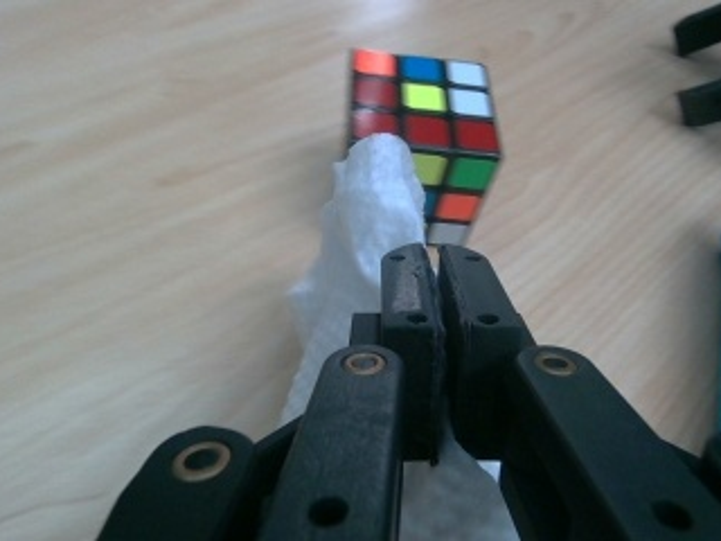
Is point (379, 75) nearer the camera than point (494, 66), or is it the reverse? Point (379, 75).
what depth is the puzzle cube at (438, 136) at 0.174 metres.
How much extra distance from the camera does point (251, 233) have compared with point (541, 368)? 0.146 metres.
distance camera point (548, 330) 0.200 metres.
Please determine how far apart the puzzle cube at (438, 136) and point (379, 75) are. 0.038 metres.
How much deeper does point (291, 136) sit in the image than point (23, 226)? 0.042 metres.
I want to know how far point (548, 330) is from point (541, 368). 0.143 metres.
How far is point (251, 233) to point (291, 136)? 0.063 metres.
